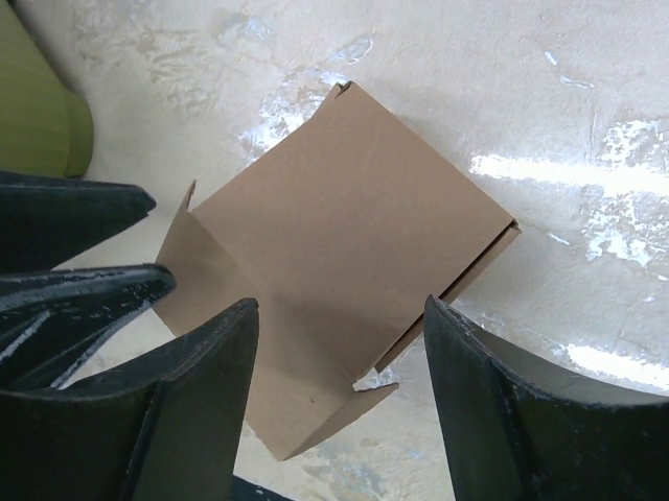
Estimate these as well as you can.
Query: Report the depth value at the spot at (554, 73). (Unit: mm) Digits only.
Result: 223
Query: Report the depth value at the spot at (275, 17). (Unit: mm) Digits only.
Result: 281
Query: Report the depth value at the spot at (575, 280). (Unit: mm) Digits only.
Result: 229
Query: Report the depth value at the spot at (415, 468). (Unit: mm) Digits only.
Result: 275
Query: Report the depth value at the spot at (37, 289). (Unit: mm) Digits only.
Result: 118
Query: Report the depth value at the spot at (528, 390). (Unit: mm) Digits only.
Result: 66
